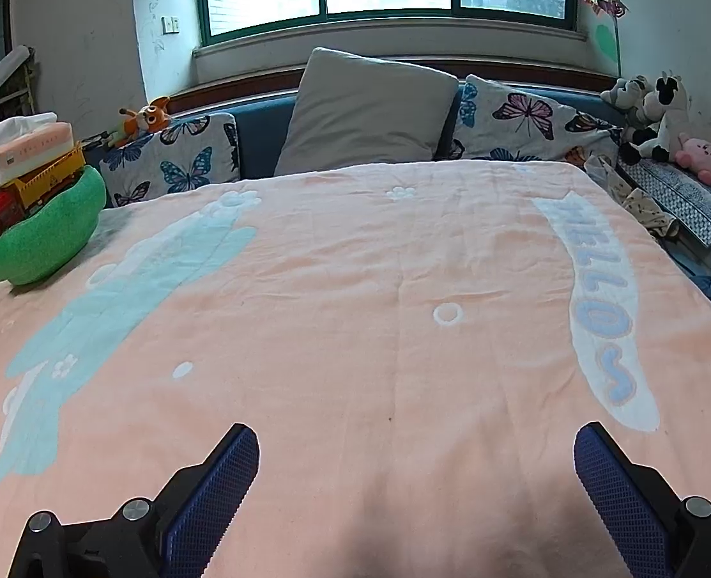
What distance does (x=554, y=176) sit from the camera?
22.20 inches

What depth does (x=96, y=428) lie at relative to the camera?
261 mm

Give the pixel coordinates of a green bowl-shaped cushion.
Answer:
(41, 240)

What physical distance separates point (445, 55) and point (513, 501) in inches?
75.67

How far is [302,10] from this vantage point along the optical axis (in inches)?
67.39

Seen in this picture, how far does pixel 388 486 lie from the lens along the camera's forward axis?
0.678 ft

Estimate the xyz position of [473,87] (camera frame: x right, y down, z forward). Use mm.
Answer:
(363, -671, 1137)

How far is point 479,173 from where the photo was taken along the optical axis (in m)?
0.576

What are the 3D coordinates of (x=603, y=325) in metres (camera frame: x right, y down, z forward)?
(0.213, 0.029, 0.290)

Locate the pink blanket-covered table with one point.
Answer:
[389,329]

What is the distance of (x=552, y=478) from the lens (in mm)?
191

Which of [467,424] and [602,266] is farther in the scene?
[602,266]

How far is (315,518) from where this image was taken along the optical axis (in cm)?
19.5

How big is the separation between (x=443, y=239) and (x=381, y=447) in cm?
25.8

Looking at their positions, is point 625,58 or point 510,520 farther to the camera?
point 625,58

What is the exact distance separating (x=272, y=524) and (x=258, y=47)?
6.771 ft

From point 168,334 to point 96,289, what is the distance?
193mm

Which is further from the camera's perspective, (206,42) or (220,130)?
(206,42)

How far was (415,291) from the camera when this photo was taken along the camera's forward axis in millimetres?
351
